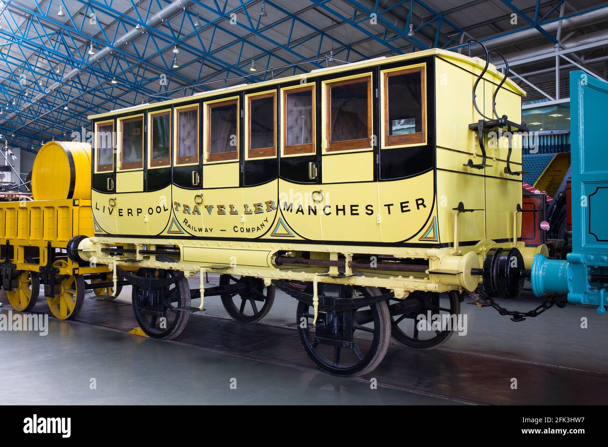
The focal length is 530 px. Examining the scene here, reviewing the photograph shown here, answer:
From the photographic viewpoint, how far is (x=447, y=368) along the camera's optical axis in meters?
6.27

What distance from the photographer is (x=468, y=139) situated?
553 cm

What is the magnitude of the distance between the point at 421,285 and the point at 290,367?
2.09m

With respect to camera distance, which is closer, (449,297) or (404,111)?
(404,111)

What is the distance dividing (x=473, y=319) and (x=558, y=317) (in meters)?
1.59

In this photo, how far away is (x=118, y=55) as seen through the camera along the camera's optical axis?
74.4ft

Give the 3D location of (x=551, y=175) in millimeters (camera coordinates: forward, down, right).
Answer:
(11977, -1101, 5634)

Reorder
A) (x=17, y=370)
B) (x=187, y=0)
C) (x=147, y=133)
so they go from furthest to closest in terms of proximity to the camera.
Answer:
1. (x=187, y=0)
2. (x=147, y=133)
3. (x=17, y=370)

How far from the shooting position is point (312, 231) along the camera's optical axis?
5.84 meters

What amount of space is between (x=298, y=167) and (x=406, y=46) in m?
13.3

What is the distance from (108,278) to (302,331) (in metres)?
5.79

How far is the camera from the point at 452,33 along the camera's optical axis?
53.5 feet

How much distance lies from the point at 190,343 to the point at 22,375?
2.22 metres

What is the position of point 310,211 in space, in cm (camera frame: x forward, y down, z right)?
(583, -14, 7)

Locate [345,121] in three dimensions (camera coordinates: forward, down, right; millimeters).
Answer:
(5641, -1095, 444)

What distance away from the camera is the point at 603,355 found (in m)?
6.89

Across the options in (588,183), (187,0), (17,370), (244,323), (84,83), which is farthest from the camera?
(84,83)

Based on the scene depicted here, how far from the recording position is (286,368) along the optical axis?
20.7 feet

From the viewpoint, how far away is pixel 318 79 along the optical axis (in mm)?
5766

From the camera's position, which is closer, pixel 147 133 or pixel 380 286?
pixel 380 286

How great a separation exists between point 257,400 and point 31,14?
21404mm

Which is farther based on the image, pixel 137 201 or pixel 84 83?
pixel 84 83

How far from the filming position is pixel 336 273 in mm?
5703
